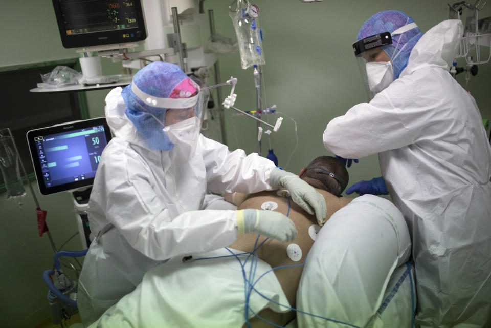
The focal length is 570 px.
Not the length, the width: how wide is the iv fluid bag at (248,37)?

0.11 m

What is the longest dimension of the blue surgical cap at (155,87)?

0.25 m

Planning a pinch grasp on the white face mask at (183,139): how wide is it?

0.12 m

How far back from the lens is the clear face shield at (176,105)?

1.70 m

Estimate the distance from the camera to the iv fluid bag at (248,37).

2.31 m

